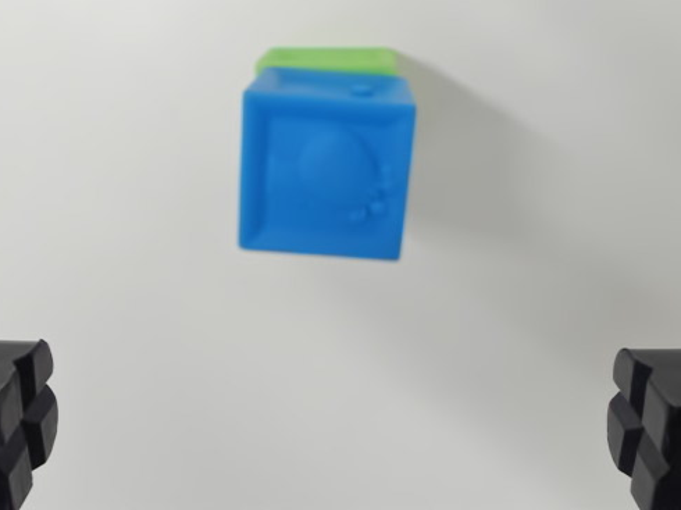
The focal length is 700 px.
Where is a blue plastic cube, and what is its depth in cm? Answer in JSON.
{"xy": [328, 135], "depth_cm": 22.0}
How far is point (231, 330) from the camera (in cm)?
35.2
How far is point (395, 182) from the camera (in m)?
0.224
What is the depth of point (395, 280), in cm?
34.4
